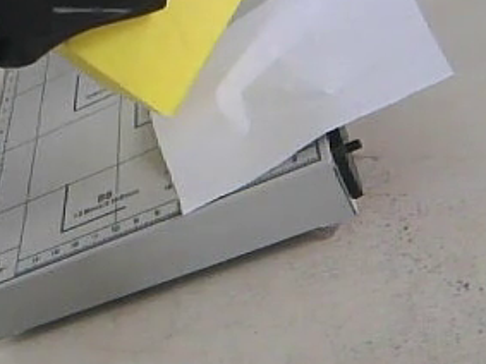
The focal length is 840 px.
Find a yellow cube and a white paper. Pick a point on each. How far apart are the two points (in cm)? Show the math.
Yellow cube: at (150, 59), depth: about 32.9 cm
White paper: at (340, 45), depth: about 35.6 cm
Gap in the image plane: about 8.1 cm
Depth gap = 35.6 - 32.9 = 2.7 cm
Distance = sqrt(gap in the image plane^2 + depth gap^2) = sqrt(8.1^2 + 2.7^2) = 8.5 cm
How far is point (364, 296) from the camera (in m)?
0.323
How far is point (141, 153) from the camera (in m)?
0.386
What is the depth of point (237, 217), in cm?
34.2
